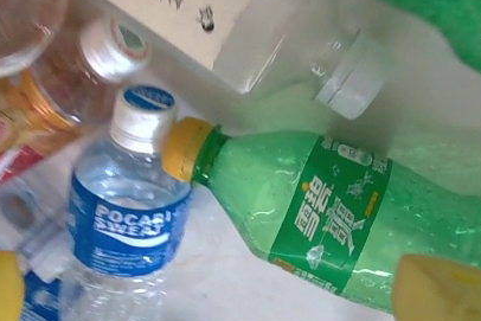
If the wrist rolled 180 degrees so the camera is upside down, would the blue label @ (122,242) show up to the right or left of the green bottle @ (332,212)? right
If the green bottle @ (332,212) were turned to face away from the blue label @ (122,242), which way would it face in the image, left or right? right
